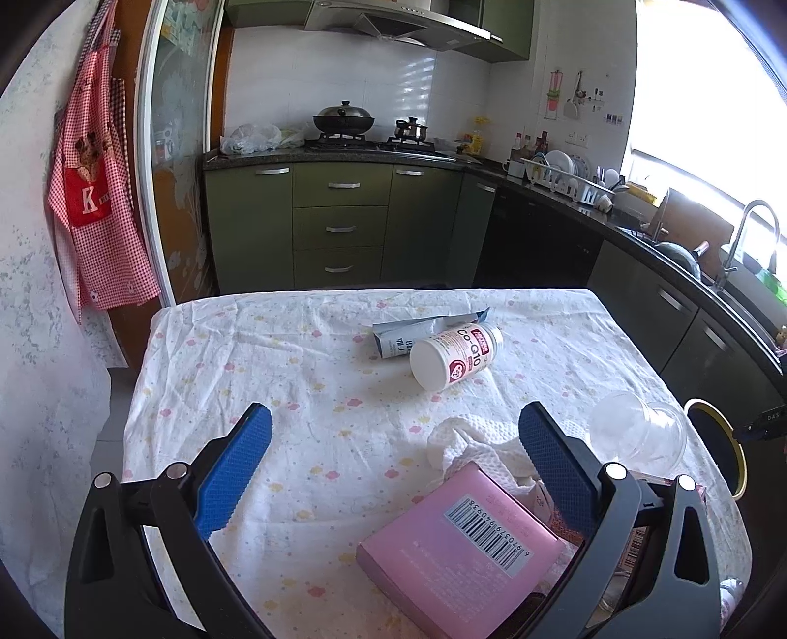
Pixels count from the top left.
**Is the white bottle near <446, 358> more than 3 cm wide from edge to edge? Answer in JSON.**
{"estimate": true}

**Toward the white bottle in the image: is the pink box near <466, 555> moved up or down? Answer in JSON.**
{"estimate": "up"}

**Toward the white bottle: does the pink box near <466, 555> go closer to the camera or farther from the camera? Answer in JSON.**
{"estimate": "farther"}

